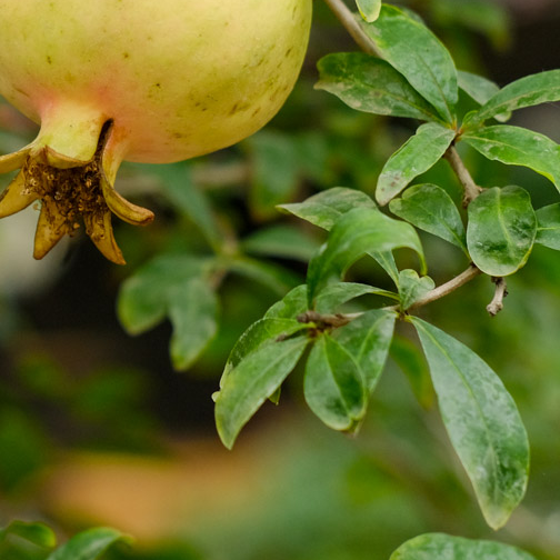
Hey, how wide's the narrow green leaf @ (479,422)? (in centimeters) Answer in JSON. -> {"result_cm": 1.5}
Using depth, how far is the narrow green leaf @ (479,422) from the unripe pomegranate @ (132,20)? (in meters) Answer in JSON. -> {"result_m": 0.108}
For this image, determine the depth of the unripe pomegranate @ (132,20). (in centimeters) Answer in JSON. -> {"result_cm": 30.9}
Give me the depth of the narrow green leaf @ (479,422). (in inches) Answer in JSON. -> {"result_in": 12.5}
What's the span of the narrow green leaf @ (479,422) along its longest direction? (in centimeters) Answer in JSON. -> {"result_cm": 4.3}
